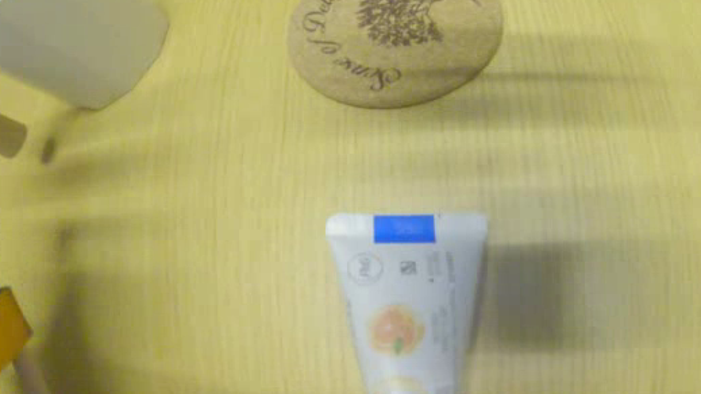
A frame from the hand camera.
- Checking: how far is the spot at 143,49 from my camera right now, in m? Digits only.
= 0.181
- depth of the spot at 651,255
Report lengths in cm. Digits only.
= 11.7
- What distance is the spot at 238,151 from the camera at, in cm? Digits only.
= 16.2
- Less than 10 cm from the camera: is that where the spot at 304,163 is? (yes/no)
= No.
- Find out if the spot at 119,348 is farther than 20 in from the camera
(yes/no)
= No.
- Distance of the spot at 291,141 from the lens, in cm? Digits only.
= 15.6
